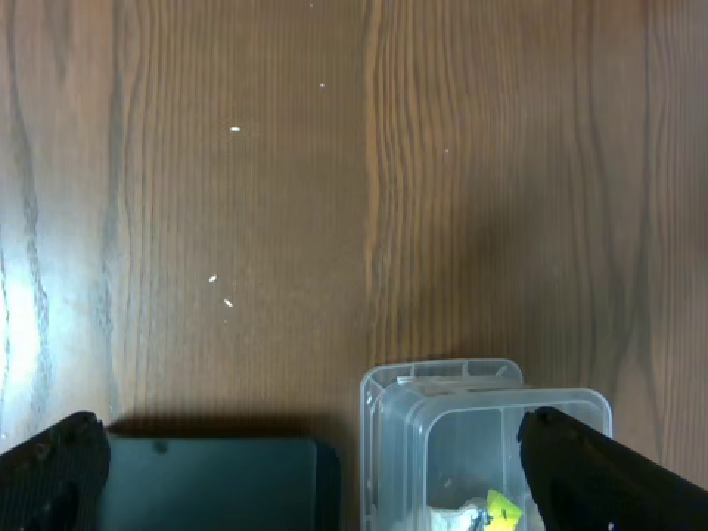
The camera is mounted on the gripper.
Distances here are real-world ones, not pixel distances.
Distance (the spot at [516, 31], the spot at [493, 331]): 26.8 cm
the spot at [67, 486] depth estimate: 7.7 cm
est. distance the spot at [67, 486] to the spot at [132, 74]: 33.9 cm
the spot at [67, 106] vs the spot at [493, 331] nearer: the spot at [67, 106]
spatial distance the spot at [67, 106] to the spot at [244, 77]: 13.1 cm
the spot at [516, 31] depth beyond the spot at [244, 77]: 7.6 cm
the spot at [132, 74] depth value: 34.0 cm
the spot at [47, 202] z-depth: 32.0 cm
